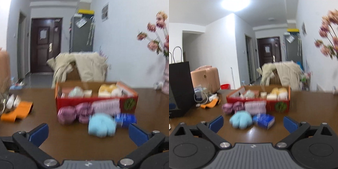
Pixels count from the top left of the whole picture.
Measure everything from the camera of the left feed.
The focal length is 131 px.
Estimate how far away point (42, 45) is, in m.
4.39
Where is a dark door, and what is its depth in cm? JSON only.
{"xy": [45, 47], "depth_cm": 443.9}
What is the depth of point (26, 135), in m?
0.10
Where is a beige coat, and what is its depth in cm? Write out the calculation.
Pixel: (87, 66)
Edges: (53, 71), (107, 64)
Apparent size = √((107 - 53)² + (71 - 64)²) = 54 px
Real size ≈ 54.7 cm
Depth = focal length × real size / apparent size = 131 × 54.7 / 54 = 132.7 cm
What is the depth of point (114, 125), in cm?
38.4
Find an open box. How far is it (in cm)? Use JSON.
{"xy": [130, 98], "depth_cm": 50.7}
